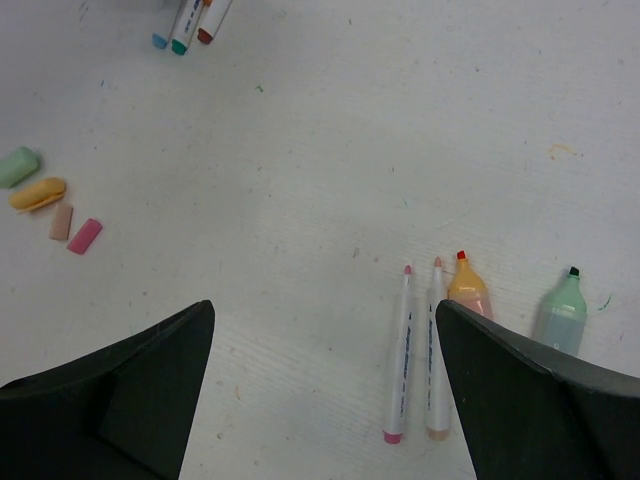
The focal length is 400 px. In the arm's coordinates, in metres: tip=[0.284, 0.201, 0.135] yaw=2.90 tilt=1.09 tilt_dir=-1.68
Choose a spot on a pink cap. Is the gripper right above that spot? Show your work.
Pink cap: pixel (392, 439)
Spot straight below the gripper: (371, 307)
Gap right in the image ≈ 0.013 m
Gap up in the image ≈ -0.082 m
Image right, in the arm's axes = (cos(yaw), sin(yaw)) = (cos(2.90), sin(2.90)) = (-0.971, 0.239)
Image up, in the arm's axes = (-sin(yaw), cos(yaw)) = (-0.239, -0.971)
Move = gap right × image right + gap up × image up = 0.013 × (-0.971, 0.239) + (-0.082) × (-0.239, -0.971) = (0.007, 0.083) m
Target = tip + move = (0.284, 0.201) + (0.007, 0.083) = (0.291, 0.284) m
Length of the move = √(0.007² + 0.083²) = 0.083 m
Lined up (within 0.02 m)? 0.083 ≥ 0.02, so no
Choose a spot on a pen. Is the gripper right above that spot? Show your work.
Pen: pixel (401, 339)
Spot straight below the gripper: (371, 307)
Gap right in the image ≈ 0.020 m
Gap up in the image ≈ -0.021 m
Image right, in the arm's axes = (cos(yaw), sin(yaw)) = (cos(2.90), sin(2.90)) = (-0.971, 0.239)
Image up, in the arm's axes = (-sin(yaw), cos(yaw)) = (-0.239, -0.971)
Move = gap right × image right + gap up × image up = 0.020 × (-0.971, 0.239) + (-0.021) × (-0.239, -0.971) = (-0.014, 0.025) m
Target = tip + move = (0.284, 0.201) + (-0.014, 0.025) = (0.270, 0.226) m
Length of the move = √((-0.014)² + 0.025²) = 0.029 m
Lined up (within 0.02 m)? 0.029 ≥ 0.02, so no
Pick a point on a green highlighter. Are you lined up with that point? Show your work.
Green highlighter: pixel (21, 164)
Spot straight below the gripper: (371, 307)
Gap right in the image ≈ -0.304 m
Gap up in the image ≈ 0.125 m
Image right, in the arm's axes = (cos(yaw), sin(yaw)) = (cos(2.90), sin(2.90)) = (-0.971, 0.239)
Image up, in the arm's axes = (-sin(yaw), cos(yaw)) = (-0.239, -0.971)
Move = gap right × image right + gap up × image up = -0.304 × (-0.971, 0.239) + 0.125 × (-0.239, -0.971) = (0.265, -0.194) m
Target = tip + move = (0.284, 0.201) + (0.265, -0.194) = (0.549, 0.007) m
Length of the move = √(0.265² + (-0.194)²) = 0.328 m
Lined up (within 0.02 m)? 0.328 ≥ 0.02, so no
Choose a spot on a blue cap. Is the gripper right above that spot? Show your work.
Blue cap: pixel (158, 40)
Spot straight below the gripper: (371, 307)
Gap right in the image ≈ -0.182 m
Gap up in the image ≈ 0.232 m
Image right, in the arm's axes = (cos(yaw), sin(yaw)) = (cos(2.90), sin(2.90)) = (-0.971, 0.239)
Image up, in the arm's axes = (-sin(yaw), cos(yaw)) = (-0.239, -0.971)
Move = gap right × image right + gap up × image up = -0.182 × (-0.971, 0.239) + 0.232 × (-0.239, -0.971) = (0.121, -0.269) m
Target = tip + move = (0.284, 0.201) + (0.121, -0.269) = (0.405, -0.068) m
Length of the move = √(0.121² + (-0.269)²) = 0.295 m
Lined up (within 0.02 m)? 0.295 ≥ 0.02, so no
